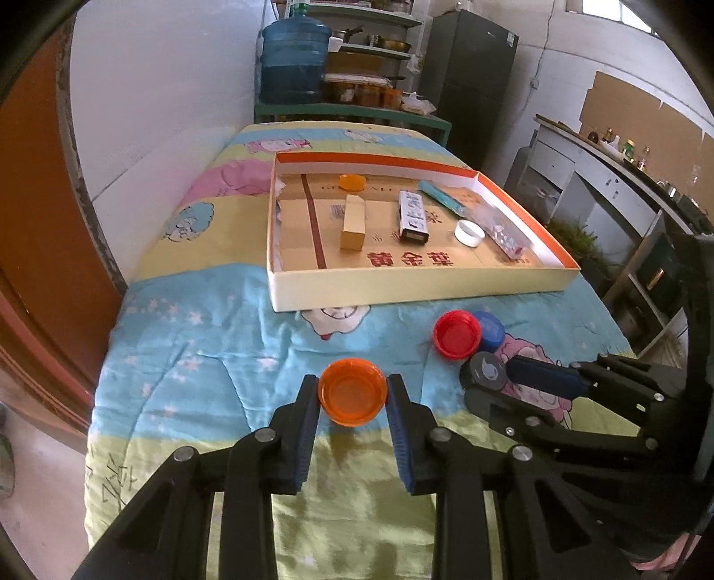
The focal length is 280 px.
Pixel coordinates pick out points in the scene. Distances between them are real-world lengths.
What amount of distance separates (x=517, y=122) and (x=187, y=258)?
2503 mm

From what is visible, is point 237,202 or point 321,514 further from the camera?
point 237,202

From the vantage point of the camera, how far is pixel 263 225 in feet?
0.76

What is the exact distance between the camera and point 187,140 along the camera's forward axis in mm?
260

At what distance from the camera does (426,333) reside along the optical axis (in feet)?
0.57

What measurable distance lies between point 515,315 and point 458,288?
0.06m

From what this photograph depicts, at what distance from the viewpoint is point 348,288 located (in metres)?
0.17

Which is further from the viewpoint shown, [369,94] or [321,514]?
[369,94]

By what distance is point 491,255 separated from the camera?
24.8 cm

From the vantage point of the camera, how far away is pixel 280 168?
29.6 cm

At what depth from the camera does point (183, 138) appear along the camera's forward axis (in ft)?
0.80

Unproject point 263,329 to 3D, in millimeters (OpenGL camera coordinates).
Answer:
(-54, -11, -159)

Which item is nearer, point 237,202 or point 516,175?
point 237,202

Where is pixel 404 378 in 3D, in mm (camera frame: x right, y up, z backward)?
(29, -38, -151)

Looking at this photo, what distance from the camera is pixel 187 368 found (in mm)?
134

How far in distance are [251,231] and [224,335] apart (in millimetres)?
112

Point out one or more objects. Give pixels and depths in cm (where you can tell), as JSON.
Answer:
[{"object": "dark fridge", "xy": [468, 76]}, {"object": "orange cap", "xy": [352, 397], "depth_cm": 11.9}, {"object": "quilt", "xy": [201, 356], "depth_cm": 14.0}, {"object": "green shelf", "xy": [352, 111], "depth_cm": 84.7}, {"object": "brown door", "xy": [40, 200]}, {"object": "blue water jug", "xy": [293, 62]}]

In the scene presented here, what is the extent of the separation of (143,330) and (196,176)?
27.4cm
